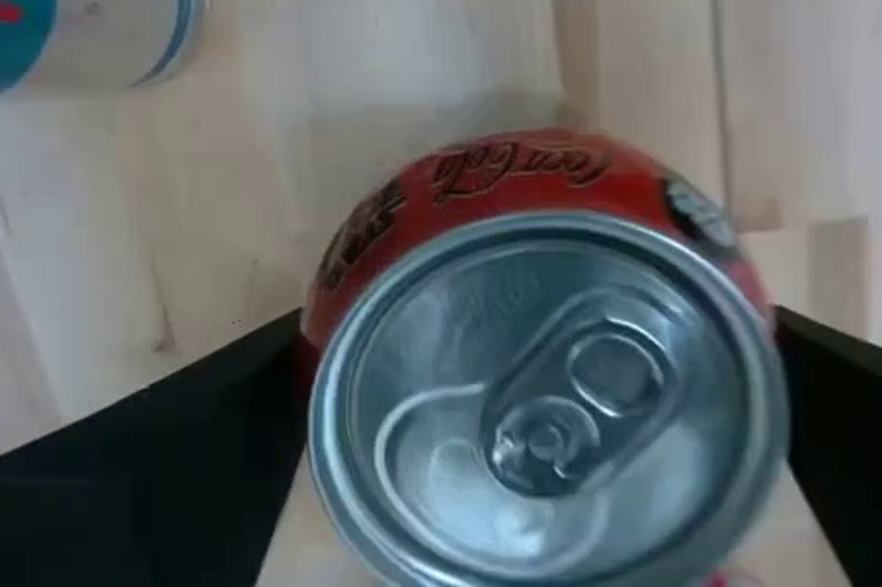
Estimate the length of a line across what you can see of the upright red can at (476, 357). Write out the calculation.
Real span ≈ 5.2 cm
Opposite edges: (309, 357), (777, 357)
Span in pixels = 777 − 309 = 468 px
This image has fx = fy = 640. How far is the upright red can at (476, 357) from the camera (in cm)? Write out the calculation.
Distance = focal length × real span ÷ span in pixels = 640 × 5.2 ÷ 468 = 7.1 cm
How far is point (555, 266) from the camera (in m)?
0.067
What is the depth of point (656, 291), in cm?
6.7
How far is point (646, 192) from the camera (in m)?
0.070
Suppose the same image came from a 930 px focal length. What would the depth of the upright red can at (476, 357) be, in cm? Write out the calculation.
Distance = focal length × real span ÷ span in pixels = 930 × 5.2 ÷ 468 = 10.3 cm
